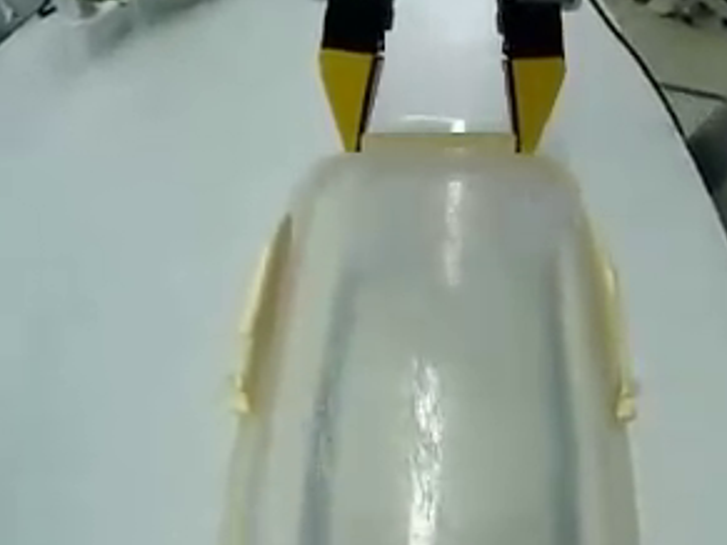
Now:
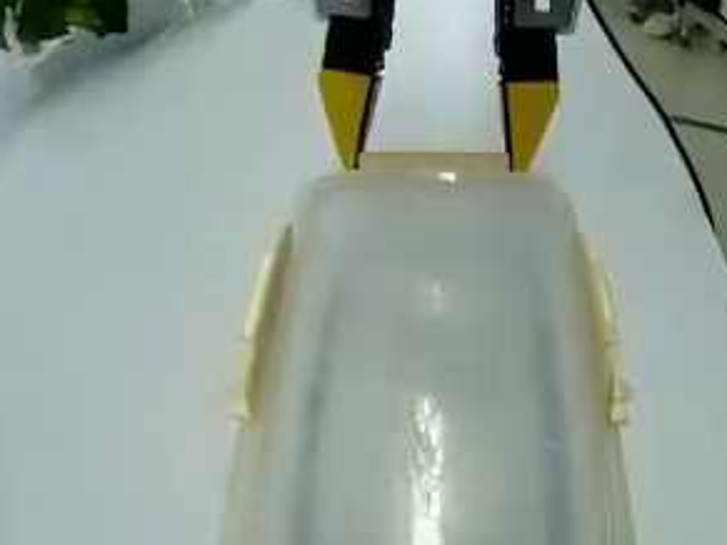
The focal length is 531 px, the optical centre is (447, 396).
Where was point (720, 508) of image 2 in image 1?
[669, 253]
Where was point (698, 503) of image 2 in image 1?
[650, 247]
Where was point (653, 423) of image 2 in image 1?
[611, 200]
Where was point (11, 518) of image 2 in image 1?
[109, 283]
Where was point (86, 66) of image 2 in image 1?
[146, 20]
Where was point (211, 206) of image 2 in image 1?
[279, 91]
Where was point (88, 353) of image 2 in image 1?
[185, 177]
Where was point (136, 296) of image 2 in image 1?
[223, 142]
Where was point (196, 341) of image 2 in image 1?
[274, 160]
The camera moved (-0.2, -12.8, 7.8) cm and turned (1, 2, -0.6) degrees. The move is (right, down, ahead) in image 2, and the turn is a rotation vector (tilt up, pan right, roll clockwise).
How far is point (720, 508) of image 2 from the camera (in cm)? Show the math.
Same point in image 1: (669, 253)
Lens distortion: too large to triangulate
Depth by eye ≈ 21.3 cm
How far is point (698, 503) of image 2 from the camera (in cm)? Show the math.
Same point in image 1: (650, 247)
Lens distortion: too large to triangulate
Depth by eye ≈ 21.4 cm
